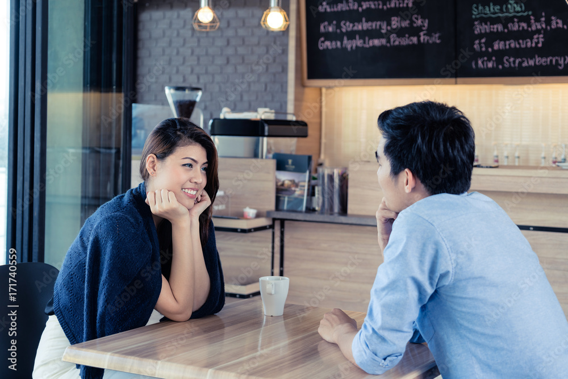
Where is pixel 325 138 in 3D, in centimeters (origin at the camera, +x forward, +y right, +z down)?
(474, 34, -41)

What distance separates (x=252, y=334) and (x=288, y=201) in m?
2.05

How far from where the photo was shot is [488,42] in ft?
13.0

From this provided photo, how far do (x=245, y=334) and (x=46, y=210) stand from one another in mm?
2130

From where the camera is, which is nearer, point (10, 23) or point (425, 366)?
point (425, 366)

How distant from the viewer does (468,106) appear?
4.29 metres

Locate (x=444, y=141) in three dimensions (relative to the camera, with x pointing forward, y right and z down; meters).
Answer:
(1.17, 0.32, -0.10)

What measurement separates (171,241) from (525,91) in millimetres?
3241

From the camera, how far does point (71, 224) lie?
10.8 feet

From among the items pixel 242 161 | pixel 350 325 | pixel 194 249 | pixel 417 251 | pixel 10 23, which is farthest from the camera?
pixel 242 161

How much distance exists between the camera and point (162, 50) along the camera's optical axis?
532 cm

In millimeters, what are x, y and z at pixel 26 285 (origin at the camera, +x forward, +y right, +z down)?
(1785, -797, 297)

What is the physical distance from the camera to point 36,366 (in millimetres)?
1477

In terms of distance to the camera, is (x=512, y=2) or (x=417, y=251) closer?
(x=417, y=251)

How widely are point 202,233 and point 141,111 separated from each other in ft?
7.19

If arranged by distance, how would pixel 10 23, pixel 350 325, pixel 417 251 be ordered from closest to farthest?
1. pixel 417 251
2. pixel 350 325
3. pixel 10 23

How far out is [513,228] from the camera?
1.20 m

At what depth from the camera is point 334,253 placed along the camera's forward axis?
3320mm

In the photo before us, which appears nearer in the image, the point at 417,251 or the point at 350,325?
the point at 417,251

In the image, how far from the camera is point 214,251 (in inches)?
67.9

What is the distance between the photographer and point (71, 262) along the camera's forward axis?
152 centimetres

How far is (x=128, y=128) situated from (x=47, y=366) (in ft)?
7.81

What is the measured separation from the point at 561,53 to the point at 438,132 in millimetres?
3132
